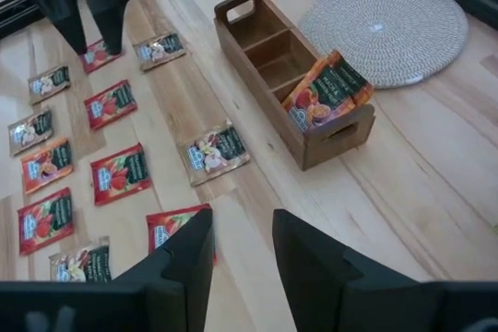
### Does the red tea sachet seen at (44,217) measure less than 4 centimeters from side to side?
no

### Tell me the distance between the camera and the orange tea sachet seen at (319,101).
approx. 30.8 centimeters

